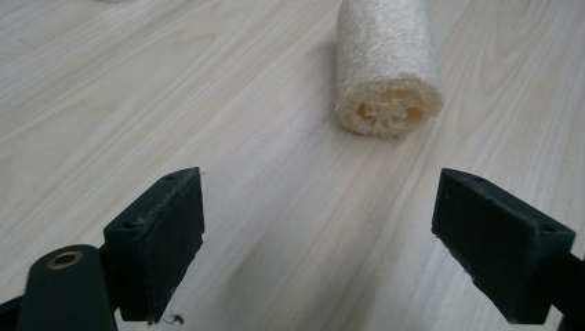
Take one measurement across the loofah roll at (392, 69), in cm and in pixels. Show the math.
Physical size ≈ 4.5 cm
Edges: (337, 69), (438, 69)
Apparent size = 438 - 337 = 101 px
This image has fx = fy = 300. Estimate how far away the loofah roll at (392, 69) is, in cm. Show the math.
Distance = focal length × physical size / apparent size = 300 × 4.5 / 101 = 13.4 cm
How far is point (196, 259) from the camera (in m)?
0.125
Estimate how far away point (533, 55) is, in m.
0.197
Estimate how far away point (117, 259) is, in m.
0.063
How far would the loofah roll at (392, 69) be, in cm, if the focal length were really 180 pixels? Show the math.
Distance = focal length × physical size / apparent size = 180 × 4.5 / 101 = 8.0 cm
